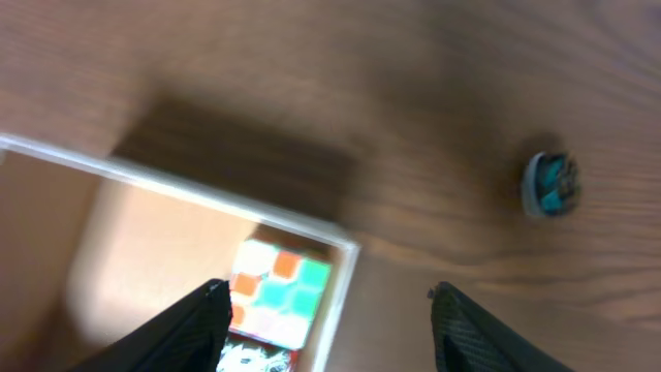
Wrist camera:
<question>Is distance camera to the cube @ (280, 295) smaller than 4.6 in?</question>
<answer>No.</answer>
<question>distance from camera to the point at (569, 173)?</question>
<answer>10 in.</answer>
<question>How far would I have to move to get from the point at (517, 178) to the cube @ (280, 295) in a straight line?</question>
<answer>9 in.</answer>
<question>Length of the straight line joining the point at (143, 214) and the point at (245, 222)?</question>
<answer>3 in.</answer>
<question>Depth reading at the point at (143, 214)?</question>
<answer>10 in.</answer>
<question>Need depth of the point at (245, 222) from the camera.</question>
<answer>10 in.</answer>
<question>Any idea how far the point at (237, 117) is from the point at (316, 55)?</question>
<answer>3 in.</answer>
